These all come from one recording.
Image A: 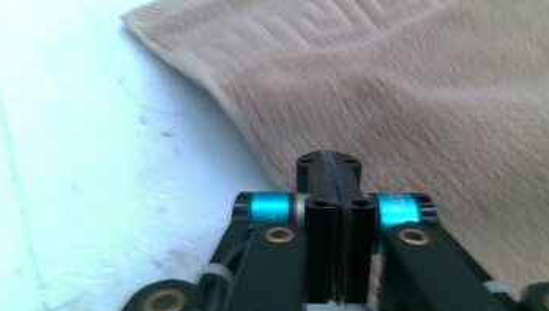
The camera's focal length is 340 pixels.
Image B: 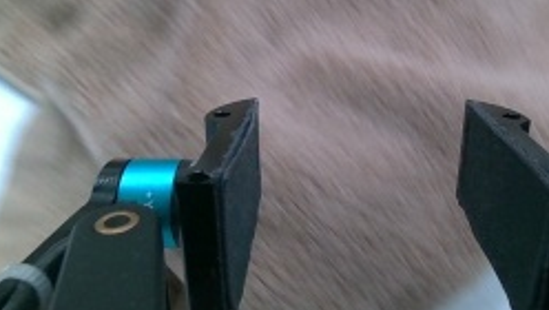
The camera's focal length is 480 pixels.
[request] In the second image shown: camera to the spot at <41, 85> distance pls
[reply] 201 mm.
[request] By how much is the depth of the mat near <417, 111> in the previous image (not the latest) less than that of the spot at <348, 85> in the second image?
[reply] 53 mm.
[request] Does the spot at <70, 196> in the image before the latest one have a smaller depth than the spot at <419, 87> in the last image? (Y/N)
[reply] Y.
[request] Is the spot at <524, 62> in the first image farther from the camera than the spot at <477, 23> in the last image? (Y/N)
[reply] N.
